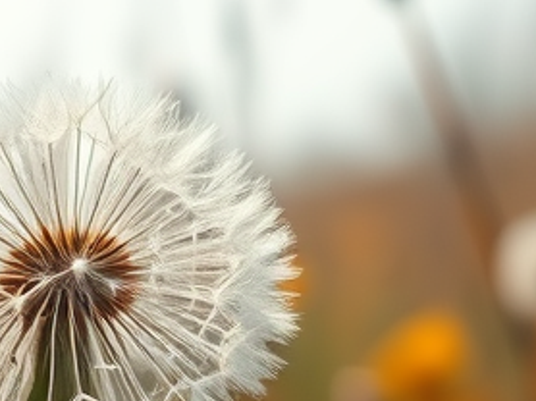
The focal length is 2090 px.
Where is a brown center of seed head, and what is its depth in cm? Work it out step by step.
Pixel: (70, 274)
Edges: (2, 274), (141, 276)
Span in pixels = sqrt((141 - 2)^2 + (276 - 274)^2) = 139 px
Real span ≈ 1.3 cm
Distance from the camera = focal length * real span / span in pixels = 2090 * 1.3 / 139 = 19.5 cm
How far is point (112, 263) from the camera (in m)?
0.19
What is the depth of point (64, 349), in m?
0.19
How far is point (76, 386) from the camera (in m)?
0.18
